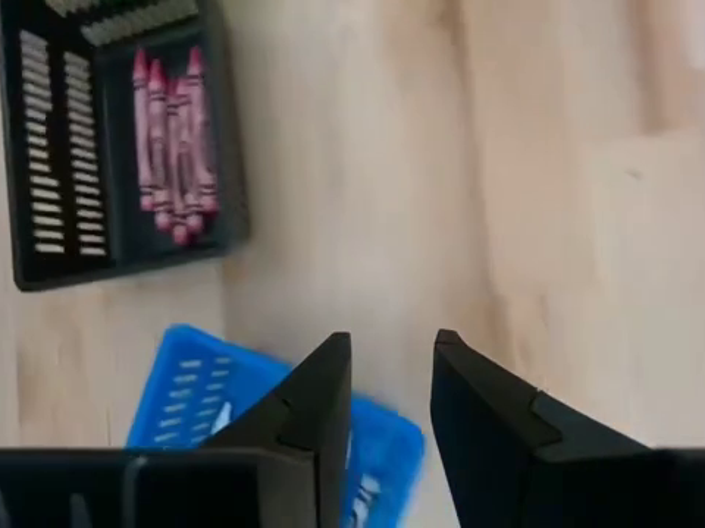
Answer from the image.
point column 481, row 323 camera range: 0.221m
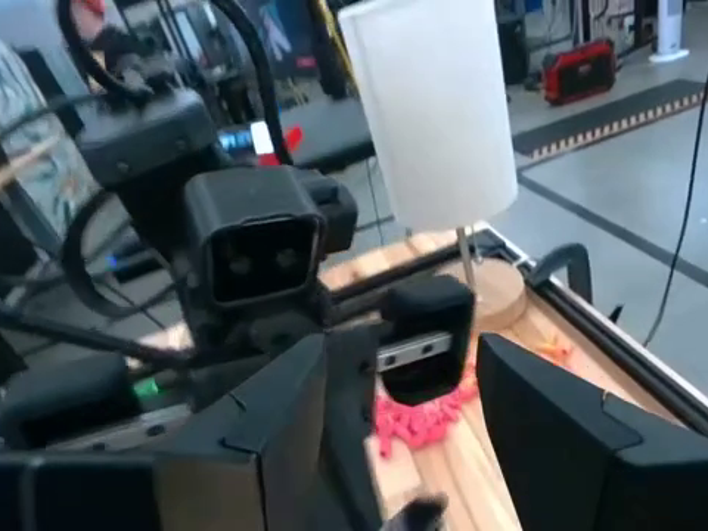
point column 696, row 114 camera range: 3.063m
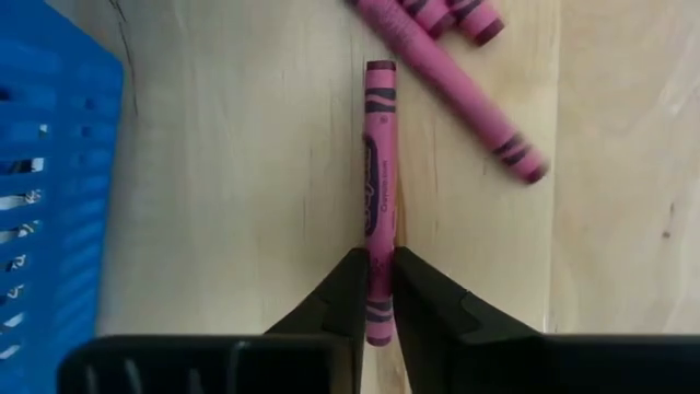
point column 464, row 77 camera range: 0.093m
